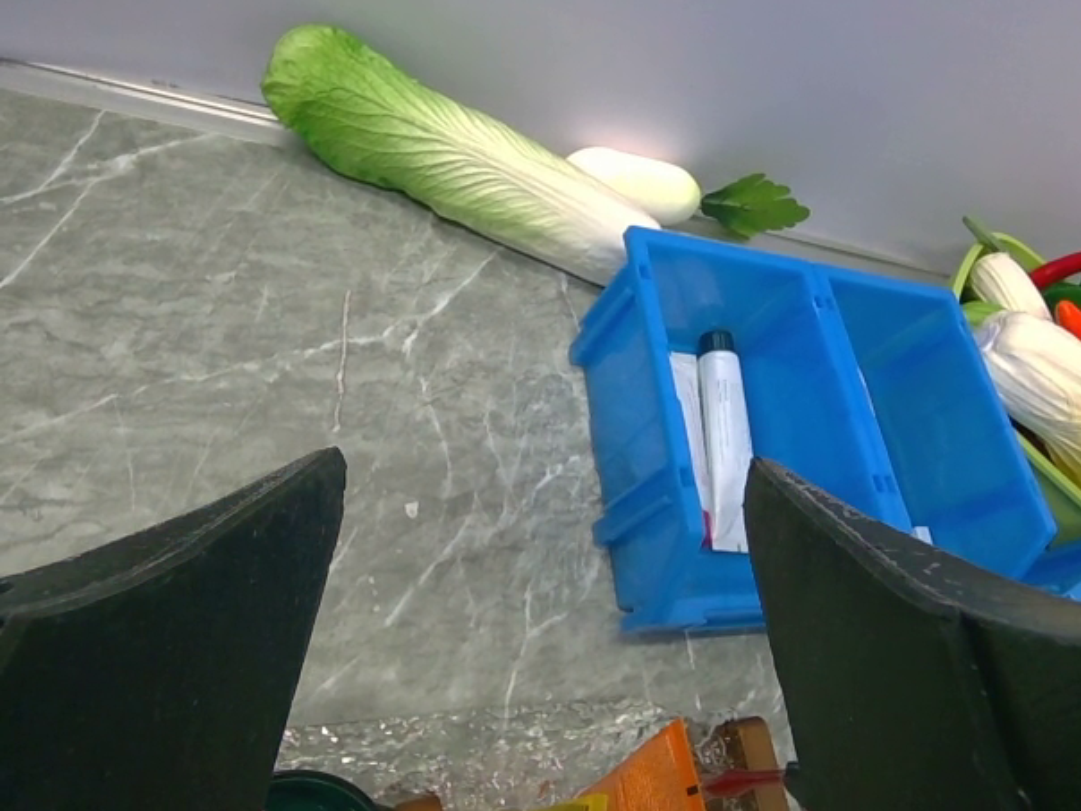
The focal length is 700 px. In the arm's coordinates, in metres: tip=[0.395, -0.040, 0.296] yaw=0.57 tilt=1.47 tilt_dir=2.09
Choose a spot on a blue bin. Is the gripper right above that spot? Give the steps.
Blue bin: at (809, 324)
Where the gripper would land: (350, 687)
Error right in the picture ≈ 0.258 m
Error up in the picture ≈ 0.241 m
Picture right, in the arm's axes = (cos(yaw), sin(yaw)) = (cos(0.57), sin(0.57)) = (0.842, 0.540)
Picture up, in the arm's axes = (-sin(yaw), cos(yaw)) = (-0.540, 0.842)
Move = error right × picture right + error up × picture up = 0.258 × (0.842, 0.540) + 0.241 × (-0.540, 0.842) = (0.087, 0.342) m
Target = tip + move = (0.395, -0.040) + (0.087, 0.342) = (0.482, 0.302) m
Distance to move = √(0.087² + 0.342²) = 0.353 m
Lined up (within 0.02 m)? 0.353 ≥ 0.02, so no
